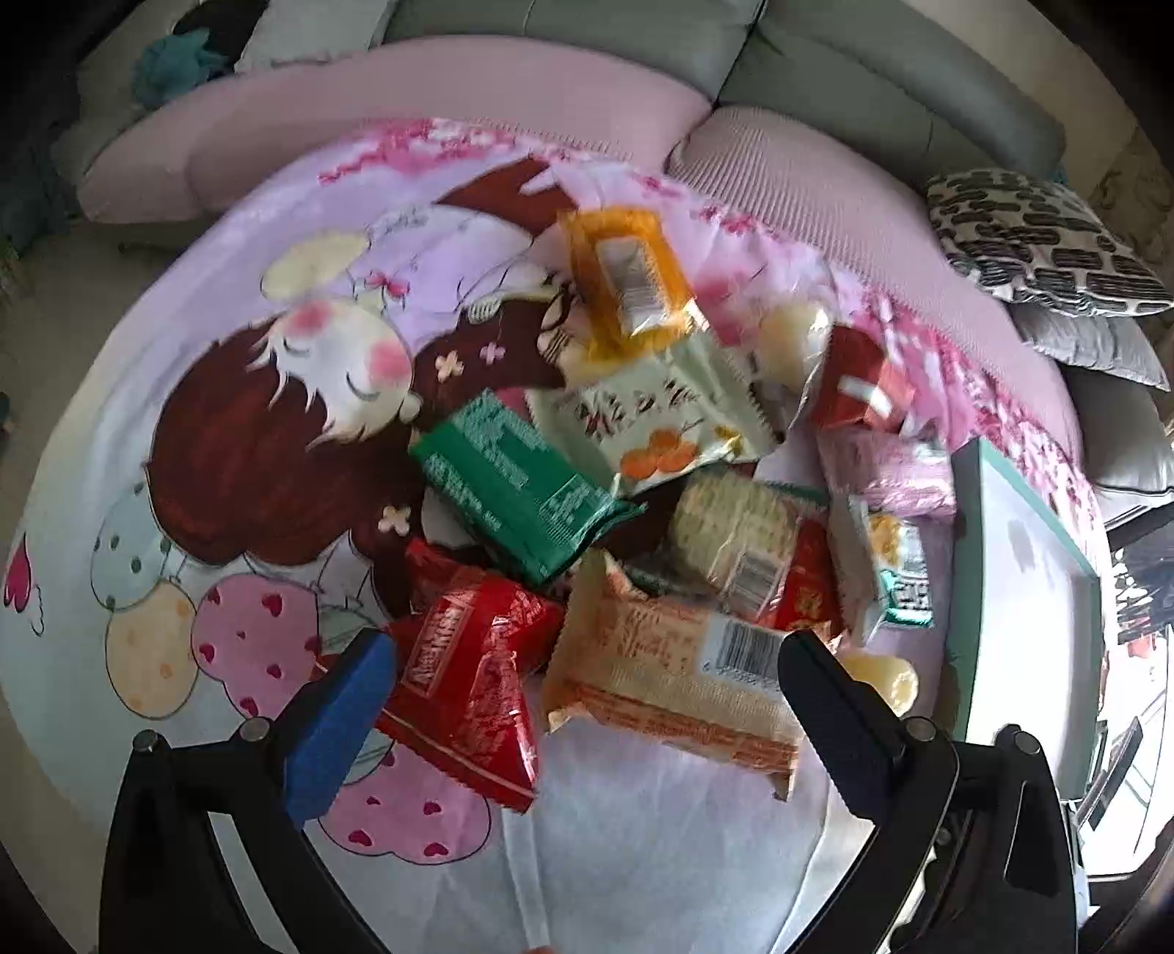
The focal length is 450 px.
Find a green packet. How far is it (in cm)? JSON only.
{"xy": [536, 511], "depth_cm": 15.5}
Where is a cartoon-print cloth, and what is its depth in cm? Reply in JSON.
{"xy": [226, 501], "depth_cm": 14.6}
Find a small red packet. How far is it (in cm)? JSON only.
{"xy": [866, 389], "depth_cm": 18.4}
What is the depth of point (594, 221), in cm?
19.5
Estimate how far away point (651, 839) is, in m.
0.137
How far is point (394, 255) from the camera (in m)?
0.202
